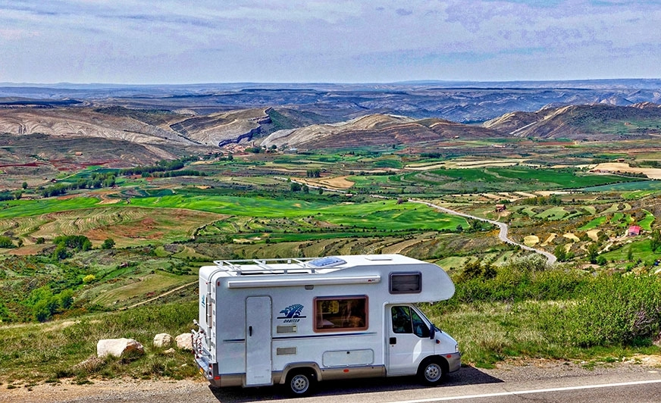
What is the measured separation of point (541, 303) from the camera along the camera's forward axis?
3422cm

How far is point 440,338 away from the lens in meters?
20.6

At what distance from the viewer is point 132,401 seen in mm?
18625

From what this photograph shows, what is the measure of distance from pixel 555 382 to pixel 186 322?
1555 centimetres

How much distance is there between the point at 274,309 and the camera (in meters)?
19.1

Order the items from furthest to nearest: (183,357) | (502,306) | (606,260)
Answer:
(606,260)
(502,306)
(183,357)

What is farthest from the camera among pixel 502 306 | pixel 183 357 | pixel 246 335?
pixel 502 306

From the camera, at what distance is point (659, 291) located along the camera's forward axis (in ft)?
83.9

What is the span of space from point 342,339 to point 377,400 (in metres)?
1.75

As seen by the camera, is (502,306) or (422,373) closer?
(422,373)

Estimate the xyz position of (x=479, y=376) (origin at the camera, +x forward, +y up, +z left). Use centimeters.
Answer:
(2144, -479, -409)

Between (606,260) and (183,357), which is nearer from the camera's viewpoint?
(183,357)

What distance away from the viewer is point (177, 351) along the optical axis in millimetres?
23562

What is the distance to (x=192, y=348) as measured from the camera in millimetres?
22812

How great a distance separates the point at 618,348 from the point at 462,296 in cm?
1305

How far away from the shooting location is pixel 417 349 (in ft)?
66.8

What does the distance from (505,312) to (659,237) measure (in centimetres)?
4210

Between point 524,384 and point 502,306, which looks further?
point 502,306

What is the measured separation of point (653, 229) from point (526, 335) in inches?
2234

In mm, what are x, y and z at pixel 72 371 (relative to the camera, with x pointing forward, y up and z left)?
(20938, -4561, 6917)

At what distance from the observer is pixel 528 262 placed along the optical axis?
5178 cm

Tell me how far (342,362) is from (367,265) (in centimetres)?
251

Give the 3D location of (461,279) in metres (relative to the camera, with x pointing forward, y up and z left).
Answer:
(46.91, -4.71, -7.85)
